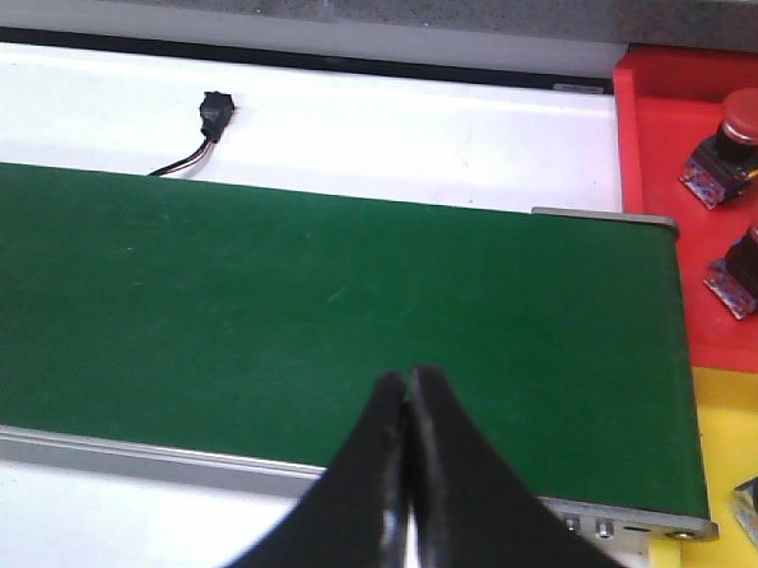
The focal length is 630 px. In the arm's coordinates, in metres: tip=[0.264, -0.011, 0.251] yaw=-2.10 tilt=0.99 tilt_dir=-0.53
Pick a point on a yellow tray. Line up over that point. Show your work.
Yellow tray: pixel (752, 429)
Where the gripper would land: below the image
Gap right in the image ≈ 0.180 m
Gap up in the image ≈ 0.080 m
Image right, in the arm's axes = (cos(yaw), sin(yaw)) = (cos(-2.10), sin(-2.10)) = (-0.505, -0.863)
Image up, in the arm's axes = (-sin(yaw), cos(yaw)) = (0.863, -0.505)
Move = gap right × image right + gap up × image up = 0.180 × (-0.505, -0.863) + 0.080 × (0.863, -0.505) = (-0.022, -0.196) m
Goal = tip + move = (0.264, -0.011) + (-0.022, -0.196) = (0.242, -0.207) m
Length of the move = √((-0.022)² + (-0.196)²) = 0.197 m
Lined up before the move (within 0.02 m)? 0.197 ≥ 0.02, so no
